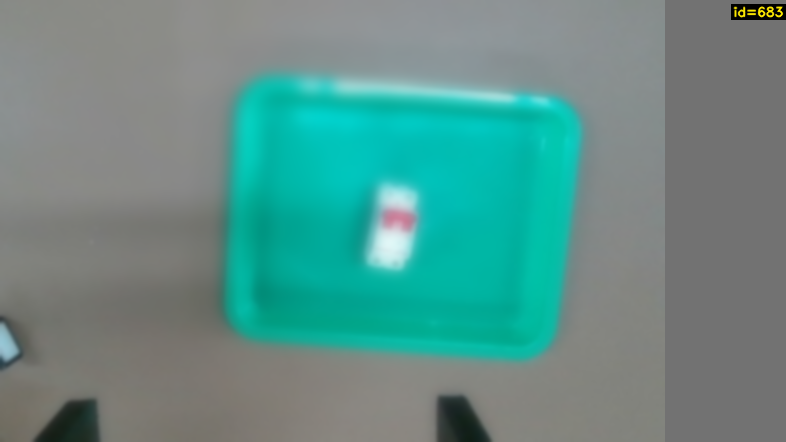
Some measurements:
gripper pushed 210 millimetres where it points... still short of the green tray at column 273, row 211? Yep.
